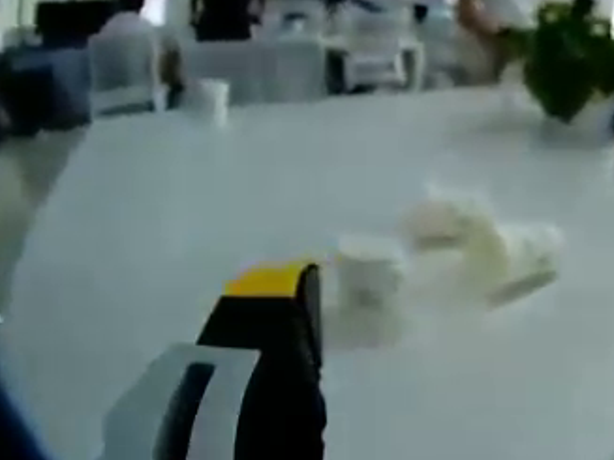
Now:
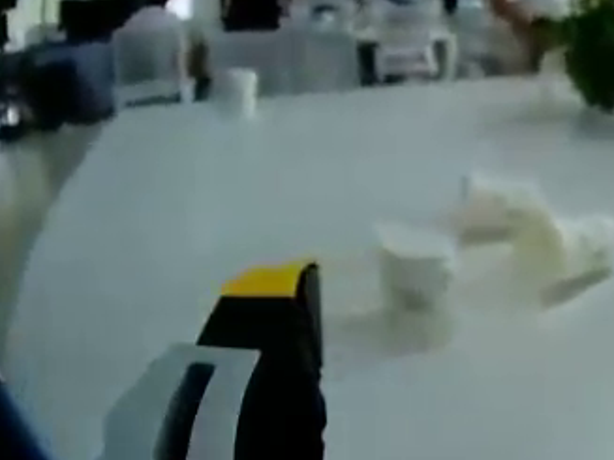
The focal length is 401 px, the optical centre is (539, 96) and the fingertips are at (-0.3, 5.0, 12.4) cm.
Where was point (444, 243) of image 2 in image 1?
[394, 247]
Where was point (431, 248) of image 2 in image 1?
[382, 251]
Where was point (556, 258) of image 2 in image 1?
[499, 264]
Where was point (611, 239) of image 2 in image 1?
[556, 246]
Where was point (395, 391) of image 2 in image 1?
[350, 381]
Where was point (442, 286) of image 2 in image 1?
[392, 287]
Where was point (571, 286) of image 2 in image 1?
[517, 288]
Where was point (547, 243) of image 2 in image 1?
[491, 250]
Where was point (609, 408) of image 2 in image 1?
[545, 401]
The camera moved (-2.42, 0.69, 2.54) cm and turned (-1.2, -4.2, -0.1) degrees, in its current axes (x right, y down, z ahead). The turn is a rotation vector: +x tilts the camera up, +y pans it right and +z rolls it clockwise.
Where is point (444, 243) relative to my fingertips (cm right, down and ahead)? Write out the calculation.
Match in image 1: (394, 247)
Lens distortion: too large to triangulate
Depth by eye ≈ 25.8 cm
Right of the camera ≈ -6.6 cm
Down from the camera ≈ 10.1 cm
From the fingertips = (right, down, depth) − fingertips = (-6.6, 10.1, 25.8) − (-0.3, 5.0, 12.4) = (-6.3, 5.1, 13.4) cm
Between the fingers? no
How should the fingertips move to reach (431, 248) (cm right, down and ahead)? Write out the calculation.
Match in image 1: (382, 251)
Lens distortion: too large to triangulate
Depth by eye ≈ 24.8 cm
Right of the camera ≈ -7.2 cm
Down from the camera ≈ 10.2 cm
From the fingertips = (right, down, depth) − fingertips = (-7.2, 10.2, 24.8) − (-0.3, 5.0, 12.4) = (-6.9, 5.2, 12.4) cm
Between the fingers? no
